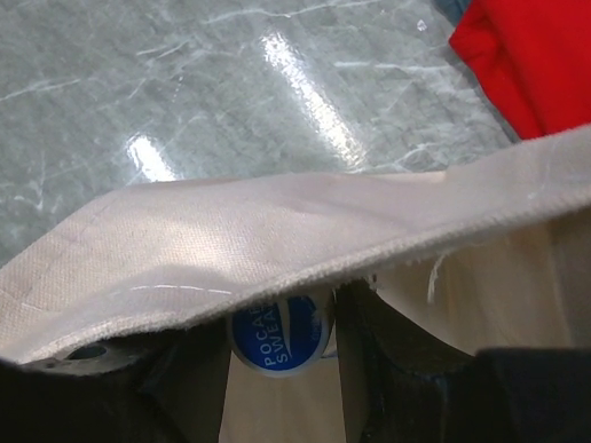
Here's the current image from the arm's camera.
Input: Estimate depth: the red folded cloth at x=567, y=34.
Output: I'd estimate 259mm.
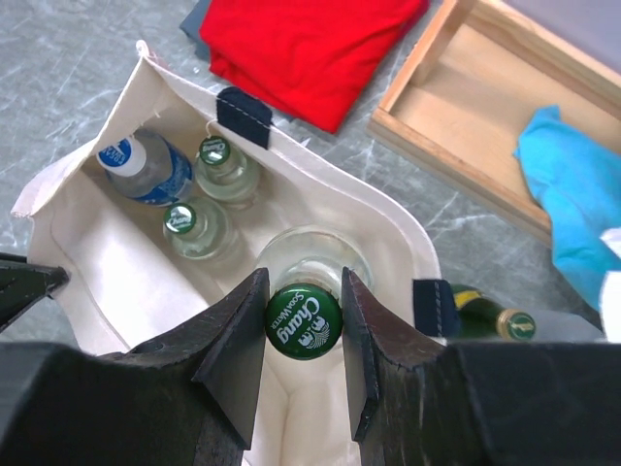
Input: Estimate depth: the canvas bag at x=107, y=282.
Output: I'd estimate 299mm.
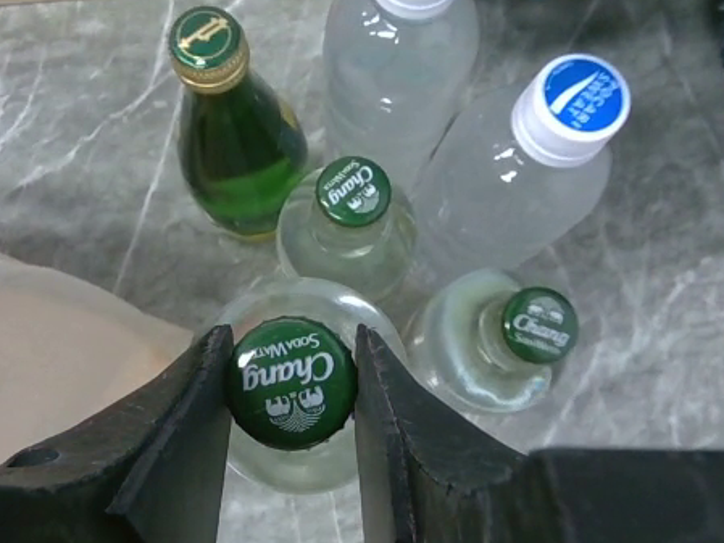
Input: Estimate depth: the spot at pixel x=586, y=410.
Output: I'd estimate 388mm.
